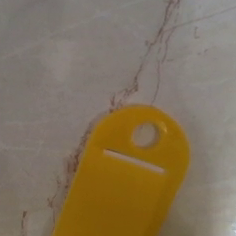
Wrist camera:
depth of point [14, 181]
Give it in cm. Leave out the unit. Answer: 8.9
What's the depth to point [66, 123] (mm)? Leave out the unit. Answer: 86
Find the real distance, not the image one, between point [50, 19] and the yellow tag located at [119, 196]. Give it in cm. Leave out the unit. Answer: 4.0
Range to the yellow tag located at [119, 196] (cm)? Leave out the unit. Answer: 8.6
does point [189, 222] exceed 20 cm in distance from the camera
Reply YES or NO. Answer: NO
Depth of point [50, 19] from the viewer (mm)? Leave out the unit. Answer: 81
